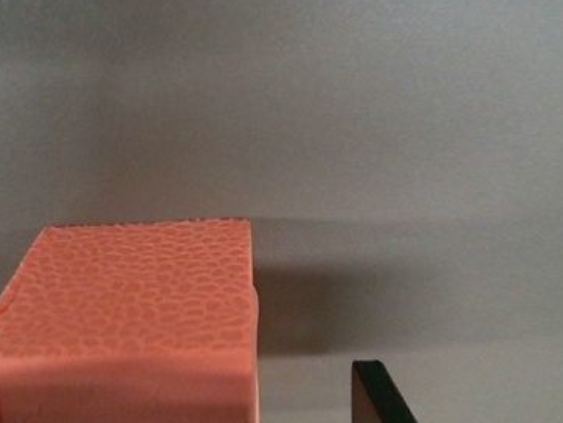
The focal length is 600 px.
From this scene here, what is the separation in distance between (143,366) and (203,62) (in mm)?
76

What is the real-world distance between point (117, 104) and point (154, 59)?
1.6cm

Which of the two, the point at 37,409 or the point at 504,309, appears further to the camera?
the point at 504,309

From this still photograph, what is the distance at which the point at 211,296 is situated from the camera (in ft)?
0.443

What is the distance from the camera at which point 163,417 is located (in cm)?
12.2

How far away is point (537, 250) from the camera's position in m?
0.180

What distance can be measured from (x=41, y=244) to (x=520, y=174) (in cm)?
13.2

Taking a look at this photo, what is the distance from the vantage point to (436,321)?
0.617 ft

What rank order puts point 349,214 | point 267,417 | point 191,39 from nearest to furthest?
point 191,39
point 349,214
point 267,417

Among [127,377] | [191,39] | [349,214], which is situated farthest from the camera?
[349,214]

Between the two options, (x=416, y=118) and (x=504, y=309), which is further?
(x=504, y=309)

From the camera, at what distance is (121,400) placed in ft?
0.391

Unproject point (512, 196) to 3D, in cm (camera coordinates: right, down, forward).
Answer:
(6.3, -0.5, 17.3)

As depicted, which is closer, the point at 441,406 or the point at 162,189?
the point at 162,189

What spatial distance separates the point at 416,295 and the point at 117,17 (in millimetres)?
115

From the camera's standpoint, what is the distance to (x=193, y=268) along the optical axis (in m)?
0.147

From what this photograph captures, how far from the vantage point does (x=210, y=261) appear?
0.492 ft

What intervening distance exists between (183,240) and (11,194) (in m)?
0.051

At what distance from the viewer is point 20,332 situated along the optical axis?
122 mm

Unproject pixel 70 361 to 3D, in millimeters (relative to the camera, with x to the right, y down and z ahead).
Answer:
(-41, 29, 116)

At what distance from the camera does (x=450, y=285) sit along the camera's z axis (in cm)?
18.3

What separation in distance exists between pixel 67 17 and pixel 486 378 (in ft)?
0.536

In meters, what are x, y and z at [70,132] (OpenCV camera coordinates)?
(-0.057, -0.021, 0.156)
